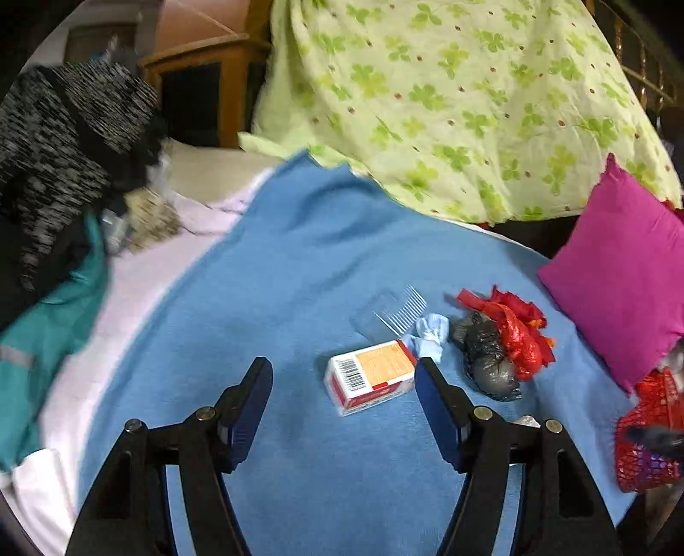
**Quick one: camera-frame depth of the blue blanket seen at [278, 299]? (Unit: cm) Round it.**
36 centimeters.

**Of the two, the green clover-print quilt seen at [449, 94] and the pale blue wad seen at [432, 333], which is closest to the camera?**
The pale blue wad.

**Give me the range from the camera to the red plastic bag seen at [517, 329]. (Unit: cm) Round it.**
28 centimeters.

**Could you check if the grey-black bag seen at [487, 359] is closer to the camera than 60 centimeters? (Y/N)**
Y.

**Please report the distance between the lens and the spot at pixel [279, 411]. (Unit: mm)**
243 millimeters.

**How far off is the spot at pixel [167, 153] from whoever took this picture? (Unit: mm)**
536 millimeters.

